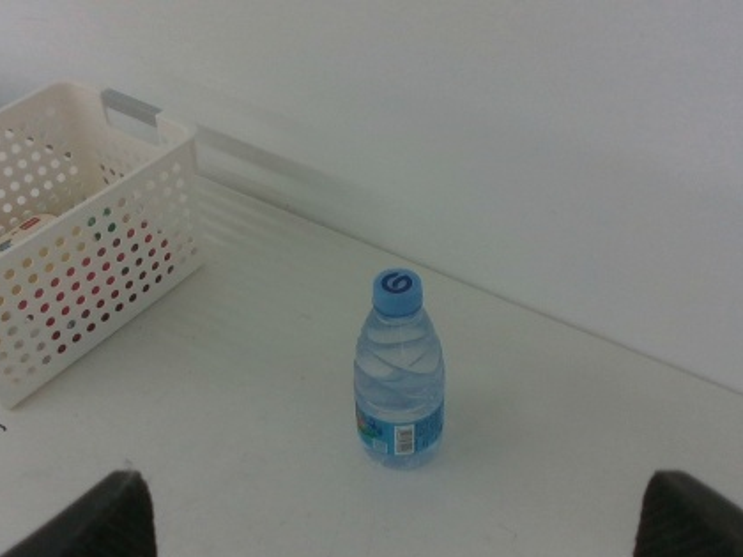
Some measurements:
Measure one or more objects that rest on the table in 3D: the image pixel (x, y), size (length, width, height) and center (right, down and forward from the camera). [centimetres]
blue plastic water bottle: [398, 379]; [5.9, 3.9, 16.5]; [2.0, 7.3, 54.3] cm

